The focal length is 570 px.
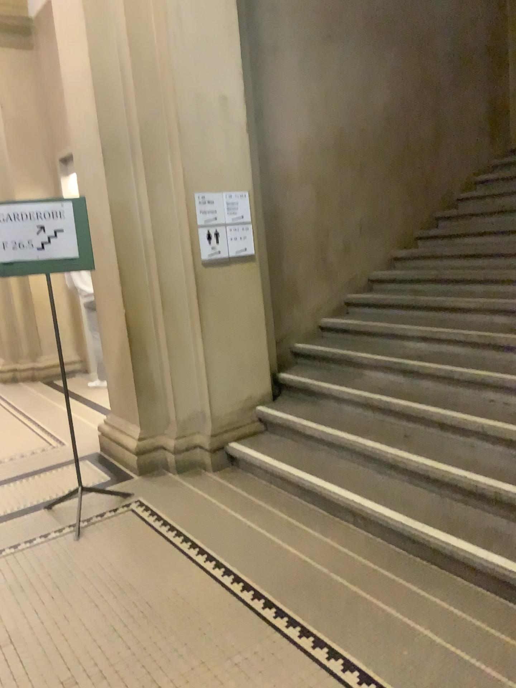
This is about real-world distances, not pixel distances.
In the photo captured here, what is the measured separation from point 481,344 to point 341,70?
266 cm

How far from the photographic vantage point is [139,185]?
366 centimetres

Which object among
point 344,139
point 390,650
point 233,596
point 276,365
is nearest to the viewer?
point 390,650

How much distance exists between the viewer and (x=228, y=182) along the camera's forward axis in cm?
381

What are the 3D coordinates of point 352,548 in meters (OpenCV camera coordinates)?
(0.44, 0.98, 2.74)

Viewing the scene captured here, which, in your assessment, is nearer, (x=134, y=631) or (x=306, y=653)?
(x=306, y=653)

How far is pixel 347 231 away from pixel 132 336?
215 centimetres

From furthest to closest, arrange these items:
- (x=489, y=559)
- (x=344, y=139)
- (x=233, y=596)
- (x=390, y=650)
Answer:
(x=344, y=139) > (x=233, y=596) > (x=489, y=559) > (x=390, y=650)

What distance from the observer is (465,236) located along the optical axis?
194 inches

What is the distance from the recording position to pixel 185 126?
3592 mm

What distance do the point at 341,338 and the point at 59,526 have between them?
2.43 meters

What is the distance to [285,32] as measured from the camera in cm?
436

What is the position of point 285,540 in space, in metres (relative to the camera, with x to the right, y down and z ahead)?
(0.13, 0.99, 2.88)

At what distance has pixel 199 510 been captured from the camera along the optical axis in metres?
3.28

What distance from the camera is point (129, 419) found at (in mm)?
4039

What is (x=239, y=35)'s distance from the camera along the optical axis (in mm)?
3977

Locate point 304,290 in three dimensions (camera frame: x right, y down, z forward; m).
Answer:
(0.36, -0.42, 4.69)

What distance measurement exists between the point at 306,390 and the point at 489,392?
134 cm

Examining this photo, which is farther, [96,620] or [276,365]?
[276,365]

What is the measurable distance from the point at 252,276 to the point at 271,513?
5.53 ft

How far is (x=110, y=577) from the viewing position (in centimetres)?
268

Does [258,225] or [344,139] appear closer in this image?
[258,225]

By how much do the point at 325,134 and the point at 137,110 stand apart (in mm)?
1753
